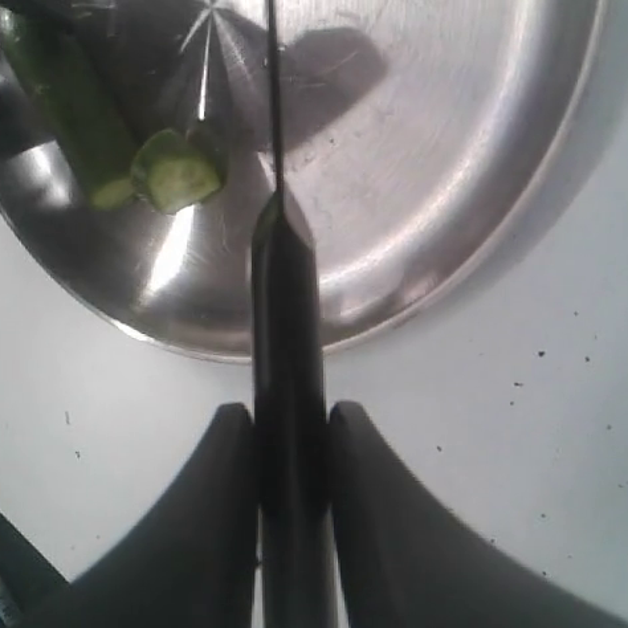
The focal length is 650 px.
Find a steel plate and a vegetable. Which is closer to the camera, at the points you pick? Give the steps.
Steel plate: at (428, 106), depth ≈ 21.0 cm
Vegetable: at (54, 72), depth ≈ 24.8 cm
Depths: 21.0 < 24.8
Closer to the camera: steel plate
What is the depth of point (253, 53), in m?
0.234
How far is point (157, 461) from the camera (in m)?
0.302
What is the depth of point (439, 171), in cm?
21.3
